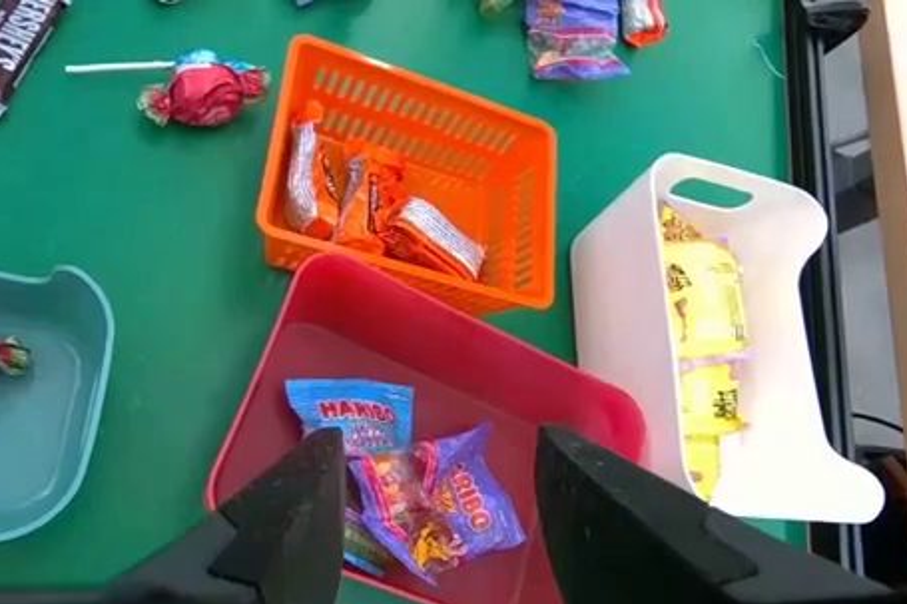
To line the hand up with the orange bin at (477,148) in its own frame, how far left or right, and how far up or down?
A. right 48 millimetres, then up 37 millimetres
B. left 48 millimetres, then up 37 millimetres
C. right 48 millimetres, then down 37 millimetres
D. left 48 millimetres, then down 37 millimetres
A
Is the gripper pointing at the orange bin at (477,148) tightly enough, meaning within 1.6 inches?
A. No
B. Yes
A
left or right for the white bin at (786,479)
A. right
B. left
A
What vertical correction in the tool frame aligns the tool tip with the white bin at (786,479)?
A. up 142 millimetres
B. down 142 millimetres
B
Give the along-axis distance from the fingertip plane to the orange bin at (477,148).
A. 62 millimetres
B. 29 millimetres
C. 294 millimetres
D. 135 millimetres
C
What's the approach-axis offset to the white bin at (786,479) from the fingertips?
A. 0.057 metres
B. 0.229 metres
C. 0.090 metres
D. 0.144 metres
B
